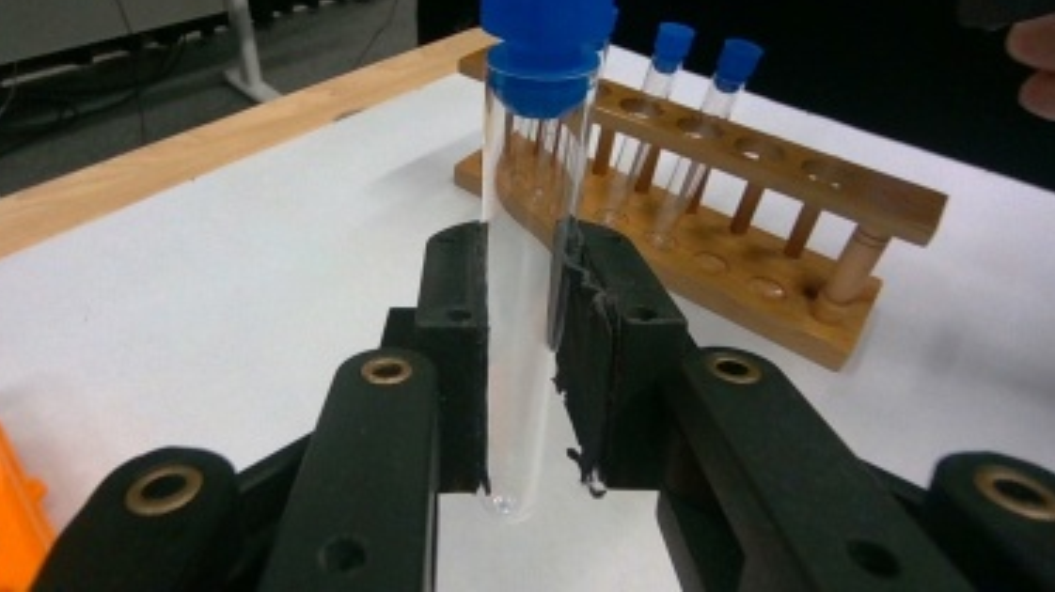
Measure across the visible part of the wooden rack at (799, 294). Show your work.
True size ≈ 9.2 cm
Opposite edges: (714, 312), (775, 136)
Size in the image = √((775 - 714)² + (312 - 136)²) = 186 px
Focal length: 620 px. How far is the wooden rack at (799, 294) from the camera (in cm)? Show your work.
Distance = focal length · true size / size in the image = 620 · 9.2 / 186 = 30.7 cm
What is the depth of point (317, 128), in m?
0.493
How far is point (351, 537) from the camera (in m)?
0.049
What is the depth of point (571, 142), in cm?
7.3
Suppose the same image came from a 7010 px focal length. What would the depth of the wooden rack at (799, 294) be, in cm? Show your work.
Distance = focal length · true size / size in the image = 7010 · 9.2 / 186 = 346.7 cm
